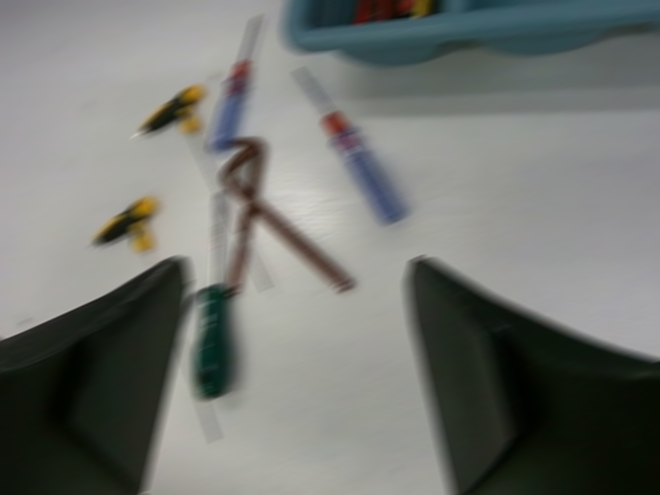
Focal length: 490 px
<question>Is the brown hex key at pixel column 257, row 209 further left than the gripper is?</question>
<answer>yes</answer>
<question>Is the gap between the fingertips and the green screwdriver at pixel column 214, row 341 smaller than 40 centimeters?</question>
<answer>yes</answer>
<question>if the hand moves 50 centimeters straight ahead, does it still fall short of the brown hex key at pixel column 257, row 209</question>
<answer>no</answer>
